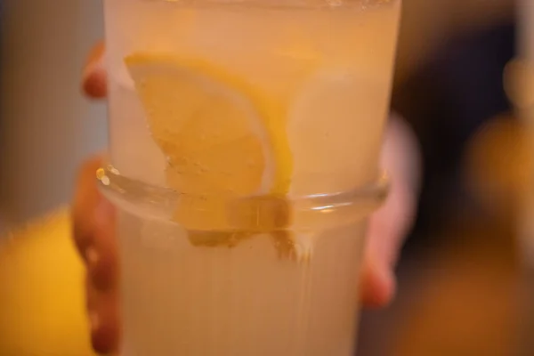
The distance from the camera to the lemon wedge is 26.6 centimetres.
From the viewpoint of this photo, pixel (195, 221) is 27.3 centimetres away.
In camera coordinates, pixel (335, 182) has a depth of 27.6 centimetres.
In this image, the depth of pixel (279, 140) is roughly 26.6 centimetres.
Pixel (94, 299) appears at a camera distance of 35.5 centimetres.
